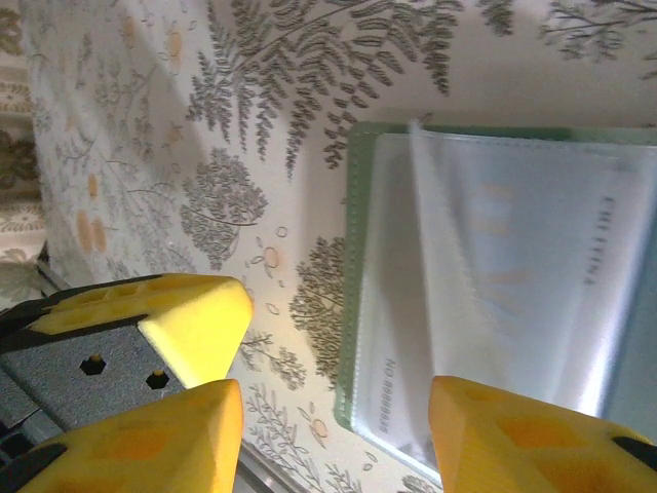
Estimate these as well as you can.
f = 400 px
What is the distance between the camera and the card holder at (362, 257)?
About 13.3 centimeters
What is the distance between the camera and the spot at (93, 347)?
About 10.9 centimeters
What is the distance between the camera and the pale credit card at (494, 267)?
About 9.4 centimeters
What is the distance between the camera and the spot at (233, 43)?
About 16.5 centimeters
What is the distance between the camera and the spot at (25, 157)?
About 47.6 centimeters
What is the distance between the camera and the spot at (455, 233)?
About 10.0 centimeters
